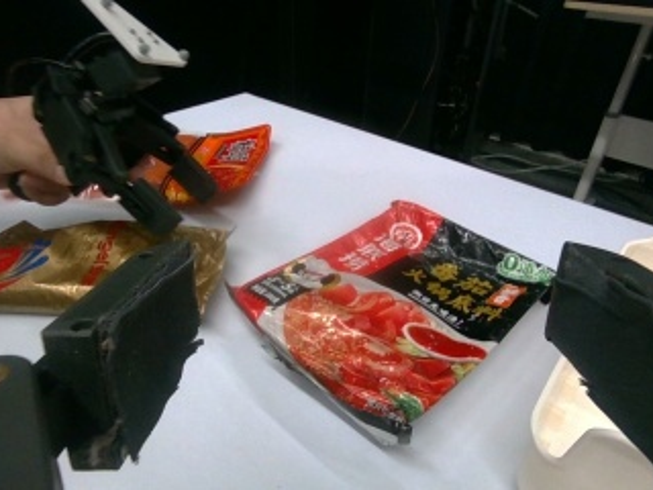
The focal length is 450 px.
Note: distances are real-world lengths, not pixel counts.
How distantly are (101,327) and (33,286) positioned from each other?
11.51 inches

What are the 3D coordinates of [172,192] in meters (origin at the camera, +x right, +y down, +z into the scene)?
(-0.151, -0.051, 0.435)

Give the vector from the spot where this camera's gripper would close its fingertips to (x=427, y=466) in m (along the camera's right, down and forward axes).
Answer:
(0.043, 0.109, 0.117)

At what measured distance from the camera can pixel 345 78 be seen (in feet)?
5.319

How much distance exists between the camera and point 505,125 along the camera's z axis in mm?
2206

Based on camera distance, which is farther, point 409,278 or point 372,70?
point 372,70

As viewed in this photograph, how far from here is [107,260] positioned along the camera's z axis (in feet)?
1.054

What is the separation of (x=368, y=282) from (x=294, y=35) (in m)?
1.437

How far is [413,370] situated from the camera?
24.6cm

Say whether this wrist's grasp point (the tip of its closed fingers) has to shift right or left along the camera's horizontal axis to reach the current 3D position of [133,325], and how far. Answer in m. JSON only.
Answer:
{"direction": "left", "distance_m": 0.039}

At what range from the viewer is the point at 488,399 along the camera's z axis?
10.37 inches

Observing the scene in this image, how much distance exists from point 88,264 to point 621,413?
329 mm

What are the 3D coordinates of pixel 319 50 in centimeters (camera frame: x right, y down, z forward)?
(-2.6, -70.7, 160.4)

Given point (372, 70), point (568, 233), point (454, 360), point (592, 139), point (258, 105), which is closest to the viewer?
point (454, 360)

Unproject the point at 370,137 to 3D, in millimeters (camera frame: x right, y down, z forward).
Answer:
(60, -146, 605)

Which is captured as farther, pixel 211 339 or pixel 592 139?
pixel 592 139

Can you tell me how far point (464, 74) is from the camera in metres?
1.919

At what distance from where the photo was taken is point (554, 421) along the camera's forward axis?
0.805 feet

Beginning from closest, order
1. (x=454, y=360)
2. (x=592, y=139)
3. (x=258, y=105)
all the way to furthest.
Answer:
(x=454, y=360), (x=258, y=105), (x=592, y=139)

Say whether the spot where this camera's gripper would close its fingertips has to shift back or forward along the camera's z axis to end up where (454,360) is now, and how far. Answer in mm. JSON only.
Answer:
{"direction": "forward", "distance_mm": 146}

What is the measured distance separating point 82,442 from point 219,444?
0.186 meters

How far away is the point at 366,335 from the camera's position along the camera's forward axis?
0.261m

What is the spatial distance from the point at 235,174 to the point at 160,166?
8.1 cm

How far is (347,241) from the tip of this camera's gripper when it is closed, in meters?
0.239

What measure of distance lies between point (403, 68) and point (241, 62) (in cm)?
56.3

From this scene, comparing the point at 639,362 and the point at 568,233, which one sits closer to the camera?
the point at 639,362

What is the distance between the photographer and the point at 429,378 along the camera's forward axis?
0.245 metres
